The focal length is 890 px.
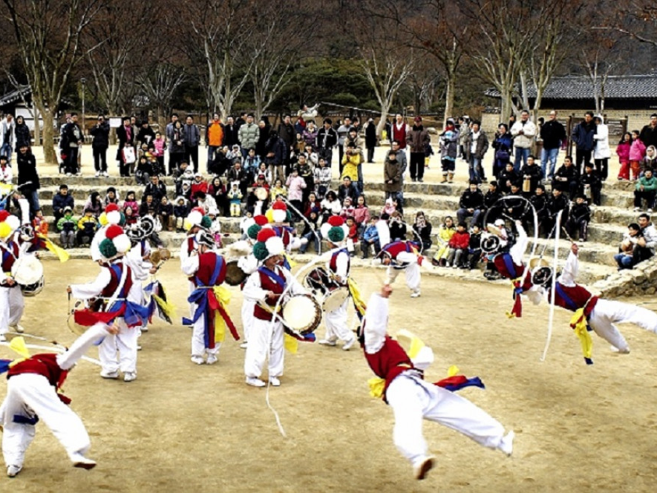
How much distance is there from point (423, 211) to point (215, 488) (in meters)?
13.6

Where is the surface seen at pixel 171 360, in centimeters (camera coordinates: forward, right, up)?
(1039, -184, -134)

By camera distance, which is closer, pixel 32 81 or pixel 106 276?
pixel 106 276

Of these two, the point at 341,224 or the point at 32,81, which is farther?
the point at 32,81

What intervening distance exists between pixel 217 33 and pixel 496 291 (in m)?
18.9

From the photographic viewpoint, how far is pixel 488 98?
44.7 meters

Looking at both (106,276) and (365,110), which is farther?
(365,110)

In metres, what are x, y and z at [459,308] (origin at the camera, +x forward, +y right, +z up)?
(13.60, 2.01, -0.95)

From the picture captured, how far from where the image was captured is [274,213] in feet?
38.1

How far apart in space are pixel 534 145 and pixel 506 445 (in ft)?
62.4

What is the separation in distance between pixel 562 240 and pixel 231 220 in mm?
6860

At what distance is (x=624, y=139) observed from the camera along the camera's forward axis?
65.6 ft

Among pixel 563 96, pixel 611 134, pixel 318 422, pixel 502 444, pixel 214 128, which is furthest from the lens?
pixel 563 96

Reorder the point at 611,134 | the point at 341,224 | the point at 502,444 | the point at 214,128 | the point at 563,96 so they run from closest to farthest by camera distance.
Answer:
the point at 502,444 < the point at 341,224 < the point at 214,128 < the point at 611,134 < the point at 563,96

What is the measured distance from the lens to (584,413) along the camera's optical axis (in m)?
8.71

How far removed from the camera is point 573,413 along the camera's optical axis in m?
8.70

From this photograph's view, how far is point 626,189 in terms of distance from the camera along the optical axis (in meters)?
19.1

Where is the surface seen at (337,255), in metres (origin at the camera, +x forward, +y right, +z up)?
(10.75, 0.11, -0.10)

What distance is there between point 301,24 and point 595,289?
74.8ft

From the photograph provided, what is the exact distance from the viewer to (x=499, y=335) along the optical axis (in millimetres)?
11967

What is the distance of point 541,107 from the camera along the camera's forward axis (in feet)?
142

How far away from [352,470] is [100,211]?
40.6ft

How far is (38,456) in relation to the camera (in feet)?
23.6
